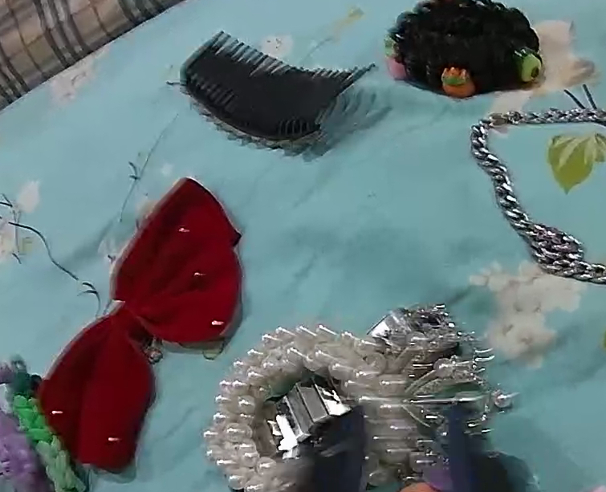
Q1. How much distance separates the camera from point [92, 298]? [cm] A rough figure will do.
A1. around 26 centimetres

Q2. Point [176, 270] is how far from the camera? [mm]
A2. around 205 millimetres

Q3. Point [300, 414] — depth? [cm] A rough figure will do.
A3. around 14 centimetres

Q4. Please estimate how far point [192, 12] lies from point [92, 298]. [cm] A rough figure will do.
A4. around 24 centimetres

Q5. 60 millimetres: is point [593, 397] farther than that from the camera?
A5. yes

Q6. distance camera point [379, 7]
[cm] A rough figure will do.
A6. around 25 centimetres

